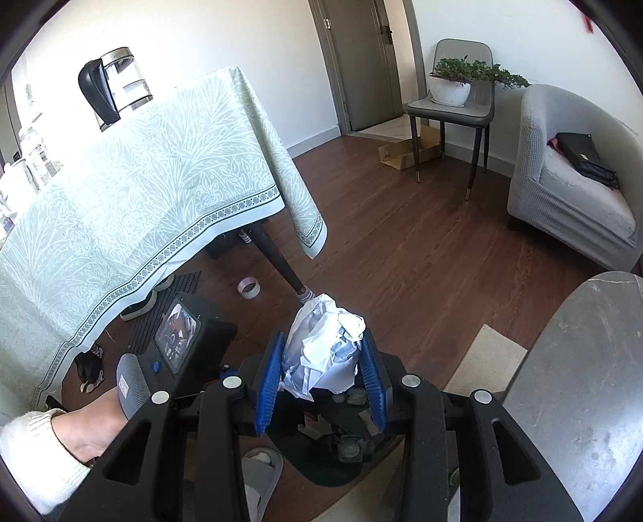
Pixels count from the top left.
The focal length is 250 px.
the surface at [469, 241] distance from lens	33.3 inches
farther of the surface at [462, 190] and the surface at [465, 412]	The surface at [462, 190]
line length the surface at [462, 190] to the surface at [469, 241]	16.0 inches
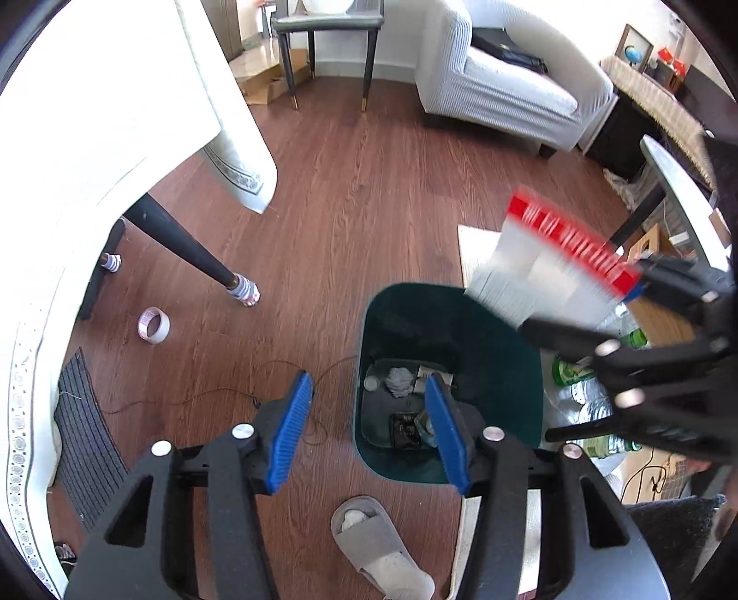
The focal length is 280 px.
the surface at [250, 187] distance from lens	12.0 inches
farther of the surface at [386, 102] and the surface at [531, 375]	The surface at [386, 102]
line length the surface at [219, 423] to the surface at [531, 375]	22.0 inches
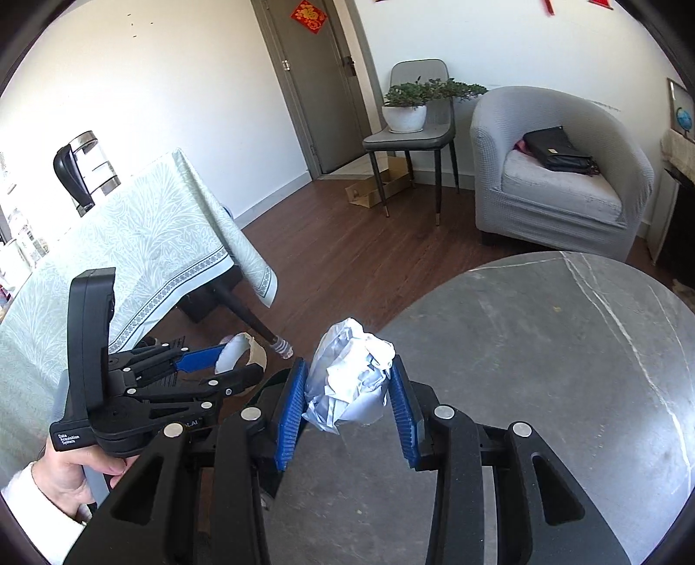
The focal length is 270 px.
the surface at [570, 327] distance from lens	6.4 inches
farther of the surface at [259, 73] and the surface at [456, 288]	The surface at [259, 73]
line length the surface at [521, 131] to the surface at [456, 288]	45.5 inches
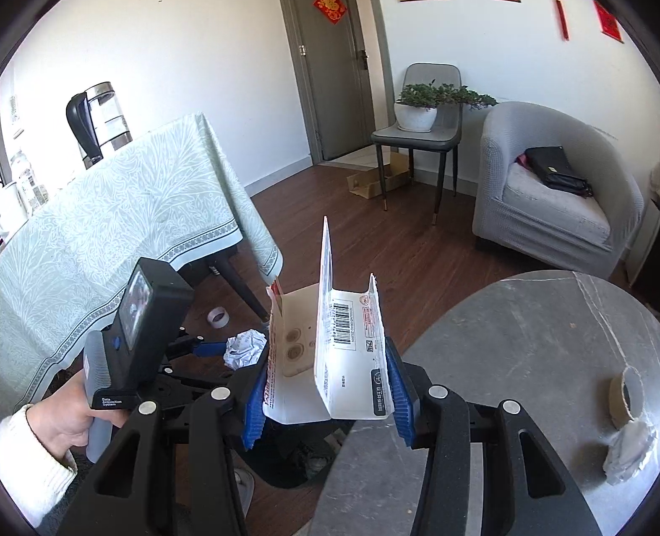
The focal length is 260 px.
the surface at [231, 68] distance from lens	50.9 inches
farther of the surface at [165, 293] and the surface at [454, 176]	The surface at [454, 176]
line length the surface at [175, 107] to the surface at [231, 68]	19.4 inches
